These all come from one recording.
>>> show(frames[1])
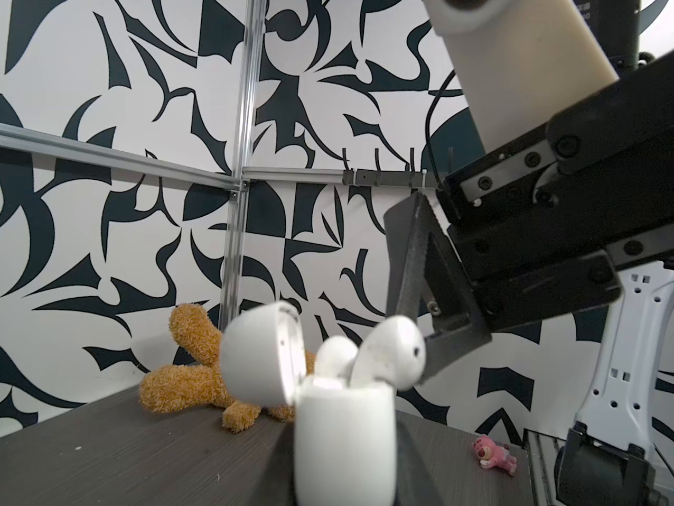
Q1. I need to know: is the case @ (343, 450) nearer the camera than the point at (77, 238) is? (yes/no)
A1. yes

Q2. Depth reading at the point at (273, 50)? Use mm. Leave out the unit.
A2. 923

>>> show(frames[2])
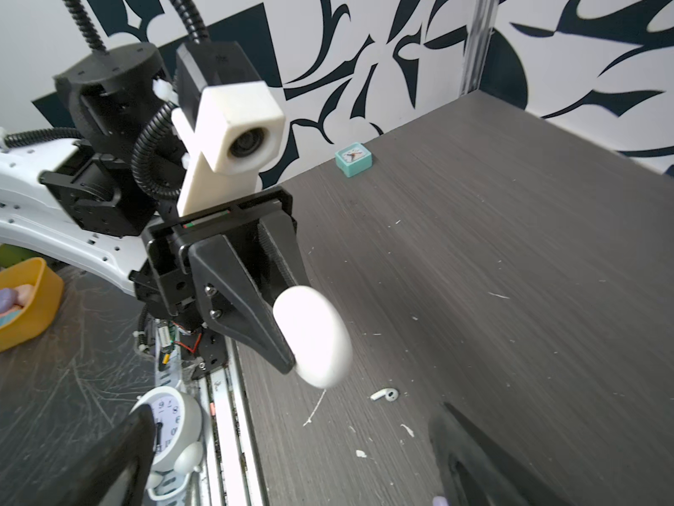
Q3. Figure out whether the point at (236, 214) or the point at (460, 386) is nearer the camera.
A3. point at (236, 214)

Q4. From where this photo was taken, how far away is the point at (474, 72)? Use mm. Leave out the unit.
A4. 767

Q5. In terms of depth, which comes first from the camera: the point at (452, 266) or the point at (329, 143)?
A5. point at (452, 266)

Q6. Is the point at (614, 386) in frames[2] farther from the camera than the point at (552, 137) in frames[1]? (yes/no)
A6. yes

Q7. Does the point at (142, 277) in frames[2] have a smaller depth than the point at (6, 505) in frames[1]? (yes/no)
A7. yes

